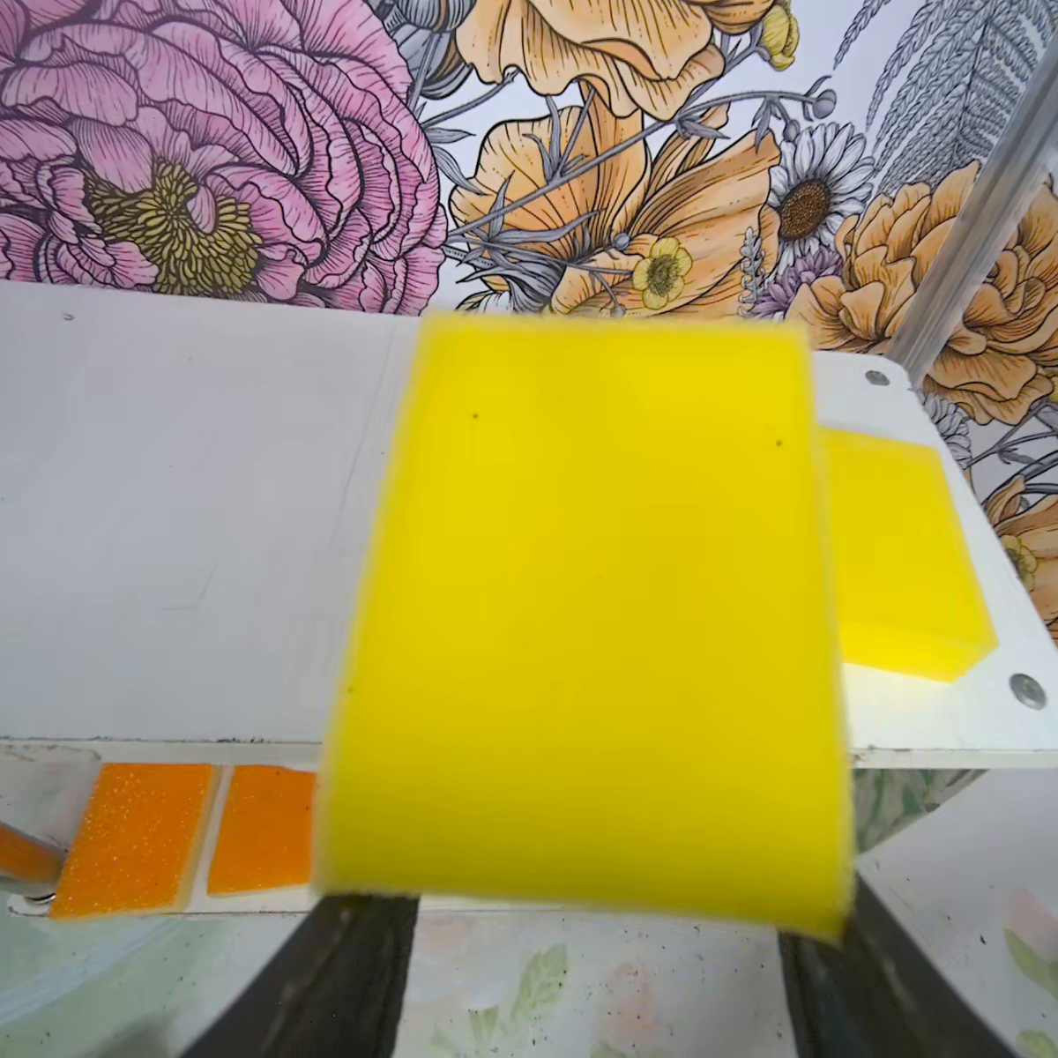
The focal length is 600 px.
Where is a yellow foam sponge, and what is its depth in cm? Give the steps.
Pixel: (588, 733)
Edges: (578, 903), (631, 320)
Size in pixels = sqrt((631 - 578)^2 + (903 - 320)^2) = 585 px
Real size ≈ 8.1 cm
Distance from the camera = focal length * real size / size in pixels = 600 * 8.1 / 585 = 8.3 cm
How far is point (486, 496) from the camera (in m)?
0.089
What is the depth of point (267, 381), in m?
0.256
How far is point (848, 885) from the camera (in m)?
0.074
